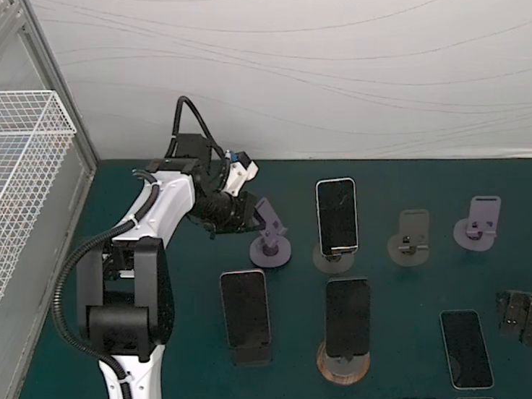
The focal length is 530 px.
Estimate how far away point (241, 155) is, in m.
0.967
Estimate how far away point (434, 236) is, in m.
1.040
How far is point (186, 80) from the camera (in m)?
1.088
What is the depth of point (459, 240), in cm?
110.4
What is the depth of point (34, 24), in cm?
98.7
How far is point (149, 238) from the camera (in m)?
0.611
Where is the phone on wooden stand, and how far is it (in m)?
(348, 298), 0.825 m
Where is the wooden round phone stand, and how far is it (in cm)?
(341, 371), 91.1 cm
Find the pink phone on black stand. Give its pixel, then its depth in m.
(243, 296), 0.844 m
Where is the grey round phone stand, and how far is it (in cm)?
(408, 246), 104.1 cm
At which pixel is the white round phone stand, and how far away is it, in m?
(337, 262), 1.065 m
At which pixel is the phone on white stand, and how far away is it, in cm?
(335, 198), 98.0 cm
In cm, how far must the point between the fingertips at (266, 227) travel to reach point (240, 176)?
11.3
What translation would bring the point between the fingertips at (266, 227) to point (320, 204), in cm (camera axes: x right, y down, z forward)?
10.3, -4.4, -2.2
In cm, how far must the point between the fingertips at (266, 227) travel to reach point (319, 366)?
27.3
